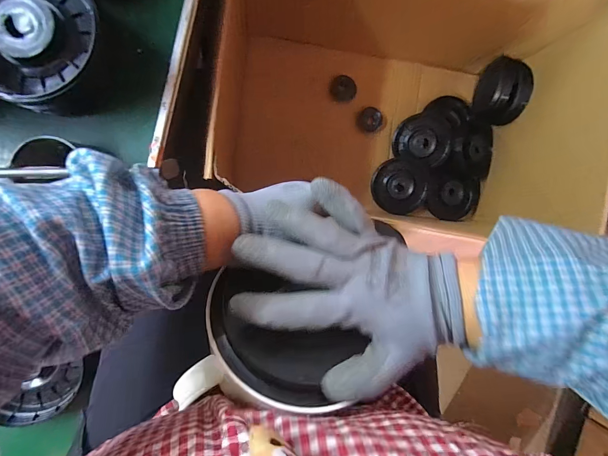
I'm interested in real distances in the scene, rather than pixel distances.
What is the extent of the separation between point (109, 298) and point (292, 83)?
2.415 ft

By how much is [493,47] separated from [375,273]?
31.42 inches

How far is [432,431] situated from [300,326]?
0.319 ft

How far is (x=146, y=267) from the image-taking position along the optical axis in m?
0.155

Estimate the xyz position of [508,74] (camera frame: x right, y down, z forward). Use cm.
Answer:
(45.4, -34.3, 69.8)

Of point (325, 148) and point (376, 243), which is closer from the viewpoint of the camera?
point (376, 243)

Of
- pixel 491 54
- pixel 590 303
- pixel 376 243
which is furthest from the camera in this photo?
pixel 491 54

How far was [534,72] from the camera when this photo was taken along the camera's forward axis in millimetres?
696

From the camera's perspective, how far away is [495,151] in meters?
0.811

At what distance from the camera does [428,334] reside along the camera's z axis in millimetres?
208

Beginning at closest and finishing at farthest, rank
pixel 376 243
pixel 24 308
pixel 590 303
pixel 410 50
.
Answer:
1. pixel 24 308
2. pixel 590 303
3. pixel 376 243
4. pixel 410 50

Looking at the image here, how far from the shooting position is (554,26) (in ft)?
2.065

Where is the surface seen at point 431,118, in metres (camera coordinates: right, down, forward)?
(0.318, -0.274, 0.781)

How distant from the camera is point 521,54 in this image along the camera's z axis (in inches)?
27.76

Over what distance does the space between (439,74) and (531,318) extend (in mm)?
794

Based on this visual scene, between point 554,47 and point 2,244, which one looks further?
point 554,47

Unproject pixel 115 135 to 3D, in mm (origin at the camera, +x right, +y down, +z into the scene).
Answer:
(-259, -127, 419)

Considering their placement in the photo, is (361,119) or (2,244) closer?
(2,244)

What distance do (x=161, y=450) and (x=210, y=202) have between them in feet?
0.489

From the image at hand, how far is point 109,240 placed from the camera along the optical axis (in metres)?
0.153

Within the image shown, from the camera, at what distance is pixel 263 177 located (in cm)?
77.0

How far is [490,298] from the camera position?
0.202 m
